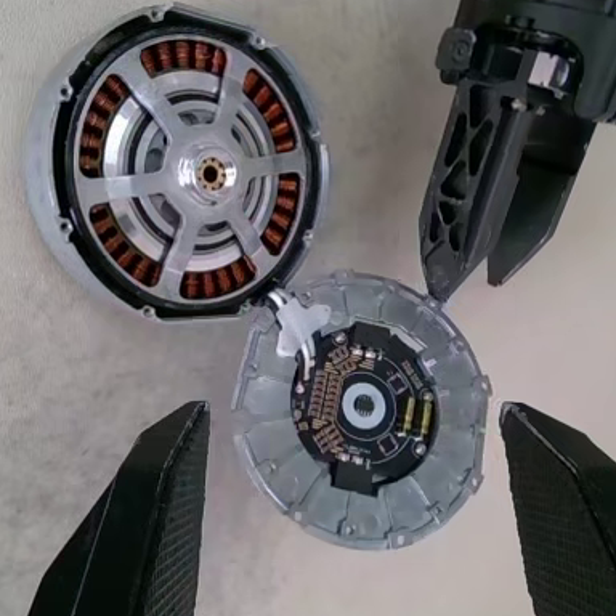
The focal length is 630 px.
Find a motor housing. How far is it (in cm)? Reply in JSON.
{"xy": [52, 188], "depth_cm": 17.4}
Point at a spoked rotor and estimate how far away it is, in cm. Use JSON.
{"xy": [191, 172], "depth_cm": 18.5}
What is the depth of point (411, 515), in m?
0.16
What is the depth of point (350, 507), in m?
0.16
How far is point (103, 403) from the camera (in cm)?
22.4
